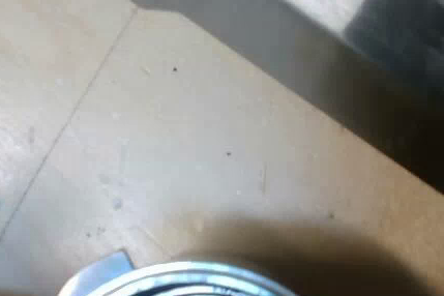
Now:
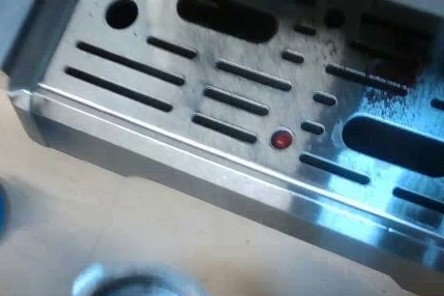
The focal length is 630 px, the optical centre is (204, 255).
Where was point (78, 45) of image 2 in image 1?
out of view
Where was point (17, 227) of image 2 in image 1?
out of view
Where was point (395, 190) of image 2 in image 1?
out of view
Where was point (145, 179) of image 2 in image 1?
[197, 19]
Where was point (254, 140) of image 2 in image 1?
out of view
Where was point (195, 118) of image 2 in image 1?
out of view
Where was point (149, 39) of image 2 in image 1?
out of view
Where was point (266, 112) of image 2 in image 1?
out of view
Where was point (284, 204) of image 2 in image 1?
out of view
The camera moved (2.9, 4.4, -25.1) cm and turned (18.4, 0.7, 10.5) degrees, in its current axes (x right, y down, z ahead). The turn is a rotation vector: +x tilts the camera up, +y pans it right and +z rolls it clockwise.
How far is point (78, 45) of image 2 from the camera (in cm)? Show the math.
In image 1: out of view, so can't triangulate
Estimated depth ≈ 35.7 cm
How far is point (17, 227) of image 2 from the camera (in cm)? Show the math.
In image 1: out of view, so can't triangulate
Estimated depth ≈ 40.7 cm
